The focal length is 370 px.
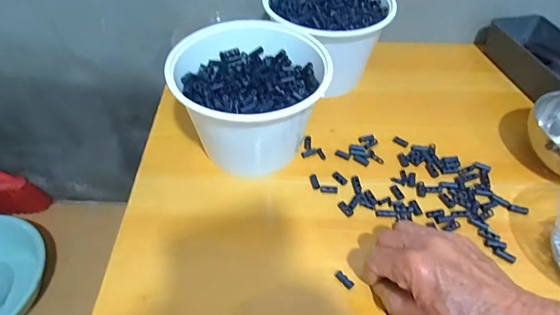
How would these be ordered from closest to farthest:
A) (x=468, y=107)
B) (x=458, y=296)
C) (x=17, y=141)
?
(x=458, y=296), (x=468, y=107), (x=17, y=141)

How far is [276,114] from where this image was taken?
0.346 meters

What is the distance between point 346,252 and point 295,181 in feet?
0.329

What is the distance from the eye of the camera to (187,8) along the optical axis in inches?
21.47

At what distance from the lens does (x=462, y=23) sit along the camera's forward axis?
607 millimetres

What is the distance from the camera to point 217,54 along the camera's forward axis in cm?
44.4

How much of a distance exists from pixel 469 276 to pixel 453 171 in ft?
0.652

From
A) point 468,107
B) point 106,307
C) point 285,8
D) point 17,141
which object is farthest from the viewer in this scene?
point 17,141

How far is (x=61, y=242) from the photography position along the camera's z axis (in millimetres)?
871

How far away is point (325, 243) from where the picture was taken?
375 millimetres

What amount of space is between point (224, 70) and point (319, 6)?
0.153 metres

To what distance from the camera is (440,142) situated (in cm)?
46.6

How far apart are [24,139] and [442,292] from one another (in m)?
0.840

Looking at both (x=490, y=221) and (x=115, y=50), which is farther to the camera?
(x=115, y=50)

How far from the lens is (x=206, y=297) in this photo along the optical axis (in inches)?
13.28

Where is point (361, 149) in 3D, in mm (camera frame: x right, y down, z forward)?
(100, -10, 455)

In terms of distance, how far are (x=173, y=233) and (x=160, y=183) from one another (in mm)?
69

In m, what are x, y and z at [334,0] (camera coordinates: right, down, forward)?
(0.072, -0.209, 0.493)

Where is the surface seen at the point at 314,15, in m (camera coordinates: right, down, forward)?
(0.043, -0.179, 0.465)

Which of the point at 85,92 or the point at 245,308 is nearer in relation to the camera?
the point at 245,308

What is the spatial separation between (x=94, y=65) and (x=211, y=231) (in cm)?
44.5

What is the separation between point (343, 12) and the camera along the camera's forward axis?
0.475 m

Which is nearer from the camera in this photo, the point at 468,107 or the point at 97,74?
the point at 468,107
